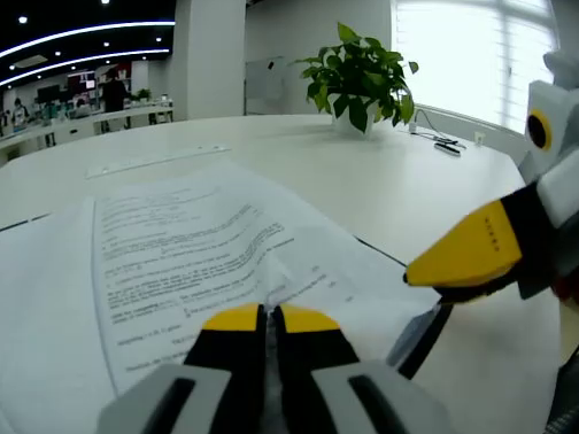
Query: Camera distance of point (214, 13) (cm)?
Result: 190.8 centimetres.
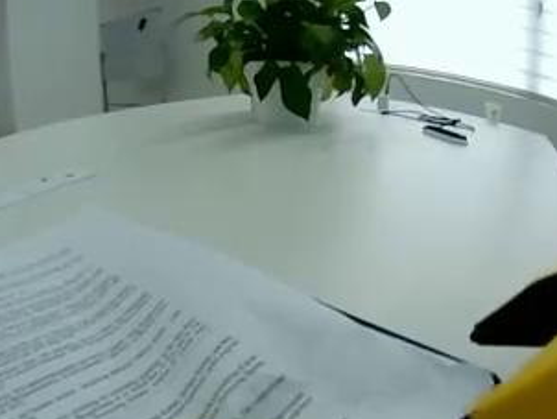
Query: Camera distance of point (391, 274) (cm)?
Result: 24.1 centimetres.
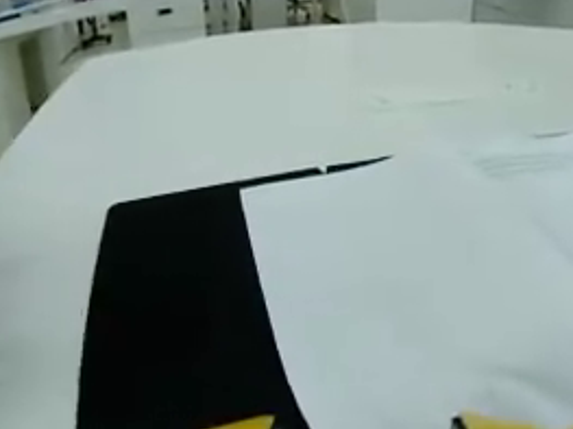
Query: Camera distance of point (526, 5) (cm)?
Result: 285.6 centimetres.
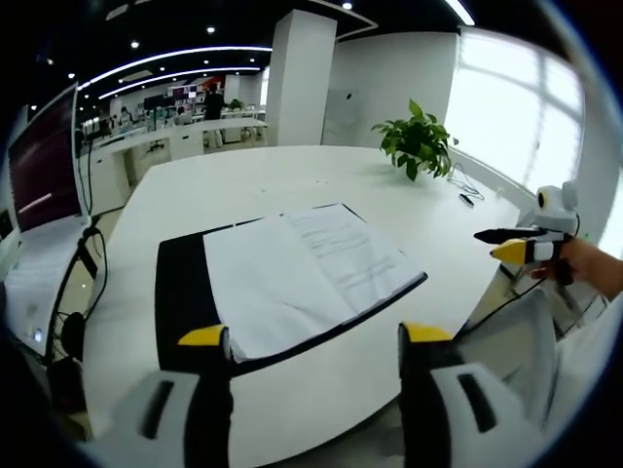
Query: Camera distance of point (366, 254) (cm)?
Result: 39.6 centimetres.
